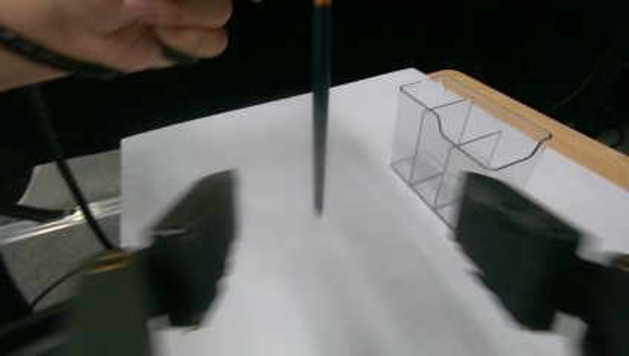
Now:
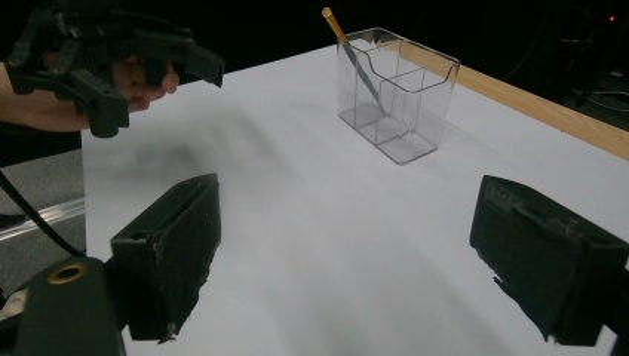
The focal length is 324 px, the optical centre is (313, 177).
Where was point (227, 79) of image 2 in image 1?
[271, 108]
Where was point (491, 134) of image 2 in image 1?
[569, 205]
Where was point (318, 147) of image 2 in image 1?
[368, 204]
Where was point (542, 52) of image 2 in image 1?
[605, 79]
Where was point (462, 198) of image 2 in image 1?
hidden
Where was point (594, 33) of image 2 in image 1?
out of view
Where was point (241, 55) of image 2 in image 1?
[281, 67]
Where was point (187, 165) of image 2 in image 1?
hidden
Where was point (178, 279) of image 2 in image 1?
on the gripper
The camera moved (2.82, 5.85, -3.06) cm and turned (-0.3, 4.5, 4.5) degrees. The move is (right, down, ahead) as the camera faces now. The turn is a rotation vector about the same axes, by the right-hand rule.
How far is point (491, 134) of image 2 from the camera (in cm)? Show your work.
In image 1: (569, 205)
Lens distortion: small
Without the rotation = (569, 205) rotated by (0.3, -4.5, -4.5) degrees = (531, 184)
Shift in y = 184 - 134 = 50 px
Pixels from centre = 184 - 177 = 7 px
Depth = (focal length × move down - pixels from centre × move ahead) / shift = (324 × 5.85 - 7 × (-3.06)) / 50 = (1895.4 - (-21.42)) / 50 = 1916.82 / 50 = 38.3 cm
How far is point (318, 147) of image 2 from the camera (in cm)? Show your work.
In image 1: (368, 204)
Lens distortion: small
Without the rotation = (368, 204) rotated by (0.3, -4.5, -4.5) degrees = (344, 199)
Shift in y = 199 - 147 = 52 px
Pixels from centre = 199 - 177 = 22 px
Depth = (focal length × move down - pixels from centre × move ahead) / shift = (324 × 5.85 - 22 × (-3.06)) / 52 = (1895.4 - (-67.32)) / 52 = 1962.72 / 52 = 37.7 cm
